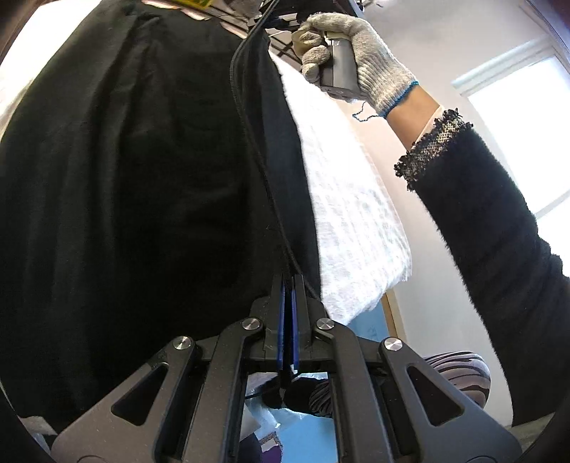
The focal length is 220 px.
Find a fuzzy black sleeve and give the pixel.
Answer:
(498, 242)

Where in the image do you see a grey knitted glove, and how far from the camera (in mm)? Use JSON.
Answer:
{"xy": [363, 53], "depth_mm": 118}

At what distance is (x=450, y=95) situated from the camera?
874 millimetres

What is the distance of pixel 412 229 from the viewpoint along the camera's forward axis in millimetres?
1051

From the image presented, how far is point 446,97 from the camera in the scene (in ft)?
2.943

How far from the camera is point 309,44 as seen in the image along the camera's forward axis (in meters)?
0.141

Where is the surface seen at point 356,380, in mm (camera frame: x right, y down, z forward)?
(21, 44, 50)

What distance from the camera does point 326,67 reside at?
0.143 meters

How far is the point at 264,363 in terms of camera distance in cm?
6.6

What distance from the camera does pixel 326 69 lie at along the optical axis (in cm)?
14.3

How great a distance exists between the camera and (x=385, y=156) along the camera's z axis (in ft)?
3.876
